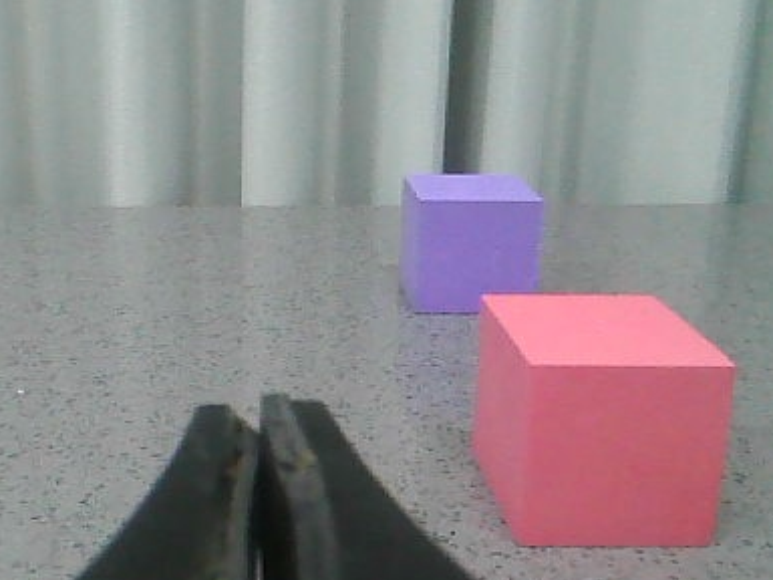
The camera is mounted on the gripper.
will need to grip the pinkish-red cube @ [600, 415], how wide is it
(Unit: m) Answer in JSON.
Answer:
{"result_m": 0.083}
